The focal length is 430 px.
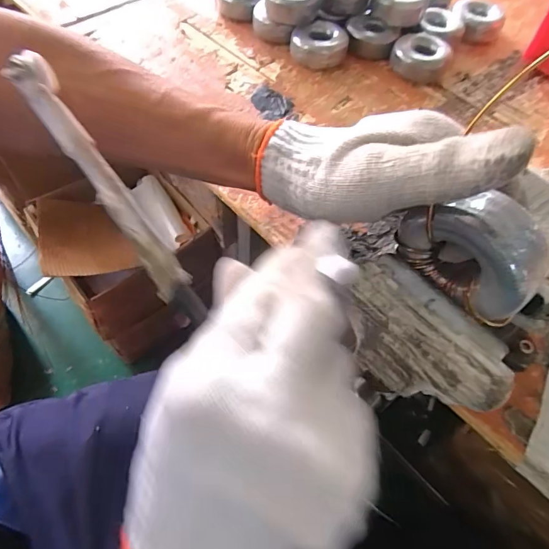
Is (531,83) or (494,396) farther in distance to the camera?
(531,83)

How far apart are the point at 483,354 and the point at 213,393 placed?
0.15m

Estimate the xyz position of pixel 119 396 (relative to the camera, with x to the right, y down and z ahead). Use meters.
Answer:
(-0.168, 0.132, 0.461)

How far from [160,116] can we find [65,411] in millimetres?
352

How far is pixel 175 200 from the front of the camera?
1.00 meters

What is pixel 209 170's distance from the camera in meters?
0.27

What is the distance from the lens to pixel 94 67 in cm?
25.0

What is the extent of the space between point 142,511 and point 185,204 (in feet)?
2.87

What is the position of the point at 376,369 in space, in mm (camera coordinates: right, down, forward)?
(60, 56, 256)

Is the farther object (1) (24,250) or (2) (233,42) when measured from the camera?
(1) (24,250)

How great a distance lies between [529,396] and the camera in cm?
34.6

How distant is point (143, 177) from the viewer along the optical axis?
103.1 centimetres

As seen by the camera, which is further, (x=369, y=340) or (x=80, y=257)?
(x=80, y=257)

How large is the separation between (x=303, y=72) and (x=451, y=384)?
453 mm

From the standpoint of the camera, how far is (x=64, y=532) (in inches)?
14.74

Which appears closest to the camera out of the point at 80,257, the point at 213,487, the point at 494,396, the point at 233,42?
the point at 213,487

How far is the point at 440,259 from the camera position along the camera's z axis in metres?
0.24

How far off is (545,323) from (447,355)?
72mm

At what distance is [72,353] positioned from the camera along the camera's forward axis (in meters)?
1.17

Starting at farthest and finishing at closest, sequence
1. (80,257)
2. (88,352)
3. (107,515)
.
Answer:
(88,352), (80,257), (107,515)

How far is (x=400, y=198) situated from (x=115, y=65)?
188mm

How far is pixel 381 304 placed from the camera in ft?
0.81

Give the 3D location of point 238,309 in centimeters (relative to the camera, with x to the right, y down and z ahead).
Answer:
(-1.5, 1.5, 18.0)
